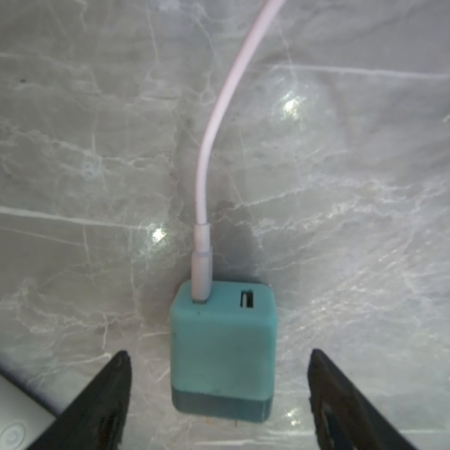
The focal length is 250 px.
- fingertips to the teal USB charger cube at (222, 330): 0.5 in.
